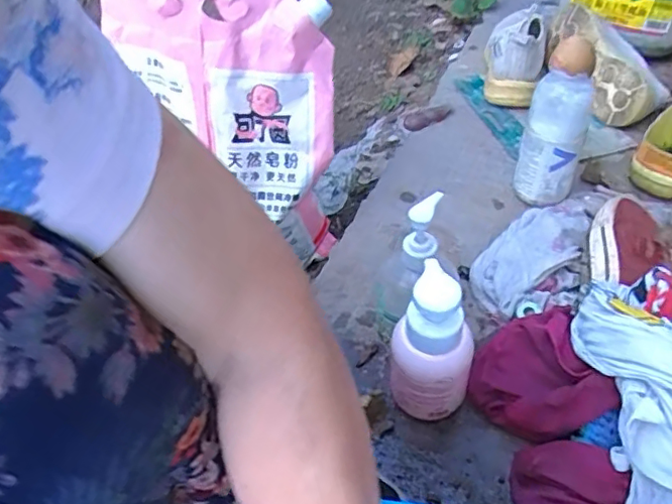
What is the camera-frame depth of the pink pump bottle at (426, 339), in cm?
47.9
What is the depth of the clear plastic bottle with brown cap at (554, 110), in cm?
64.9
